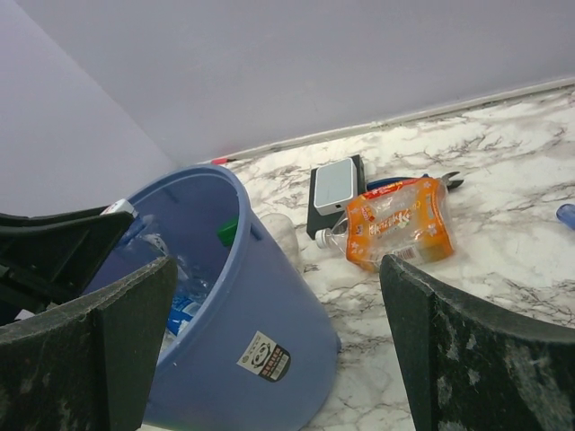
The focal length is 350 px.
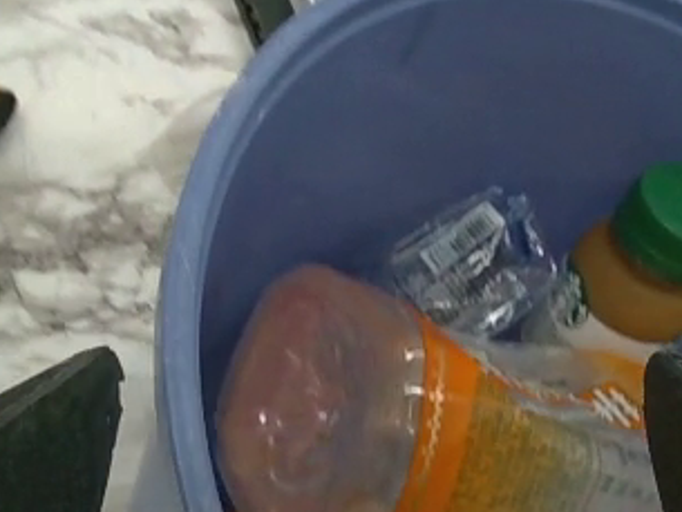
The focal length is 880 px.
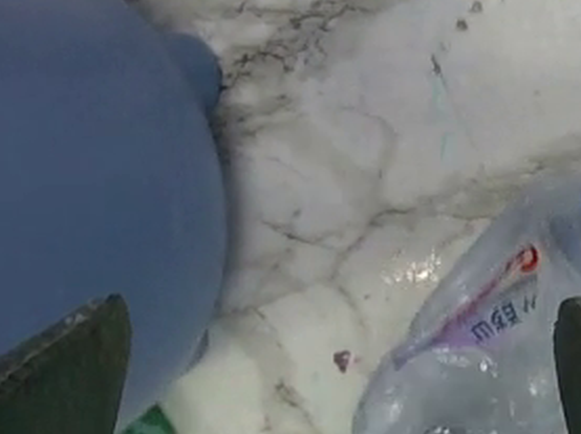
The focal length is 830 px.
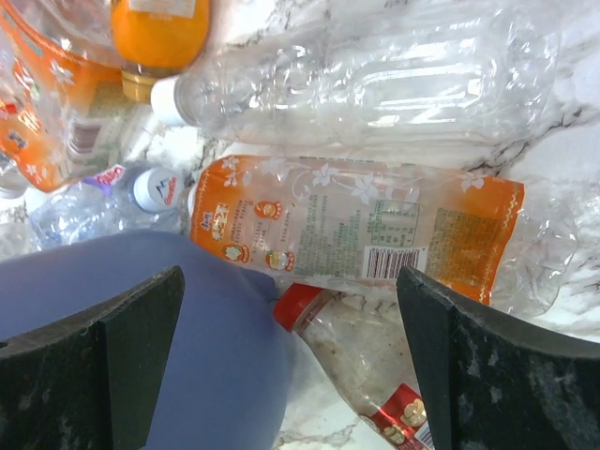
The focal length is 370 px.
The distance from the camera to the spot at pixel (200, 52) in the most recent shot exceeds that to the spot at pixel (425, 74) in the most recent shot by 0.046 m.
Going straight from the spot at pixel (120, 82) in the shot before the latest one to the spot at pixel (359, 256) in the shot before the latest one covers 0.107 m.
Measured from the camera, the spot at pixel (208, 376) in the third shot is 0.366 m away.
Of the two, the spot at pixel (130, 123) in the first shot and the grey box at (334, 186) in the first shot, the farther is the spot at pixel (130, 123) in the first shot.
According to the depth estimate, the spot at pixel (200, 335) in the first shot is 0.239 m from the camera.
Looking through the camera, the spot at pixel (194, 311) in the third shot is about 0.302 m away.
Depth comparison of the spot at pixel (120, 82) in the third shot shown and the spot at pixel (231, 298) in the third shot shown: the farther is the spot at pixel (231, 298) in the third shot shown.
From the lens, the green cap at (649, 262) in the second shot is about 0.278 m away.
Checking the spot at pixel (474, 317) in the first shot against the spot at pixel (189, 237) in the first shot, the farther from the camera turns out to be the spot at pixel (189, 237) in the first shot.
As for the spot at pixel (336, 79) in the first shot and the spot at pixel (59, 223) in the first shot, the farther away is the spot at pixel (336, 79) in the first shot.
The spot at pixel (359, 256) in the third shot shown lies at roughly 0.310 m from the camera.
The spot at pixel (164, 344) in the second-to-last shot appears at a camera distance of 0.291 m.
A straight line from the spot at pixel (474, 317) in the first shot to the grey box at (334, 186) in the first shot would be 0.526 m long.
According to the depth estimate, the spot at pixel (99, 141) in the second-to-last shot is 0.250 m from the camera.
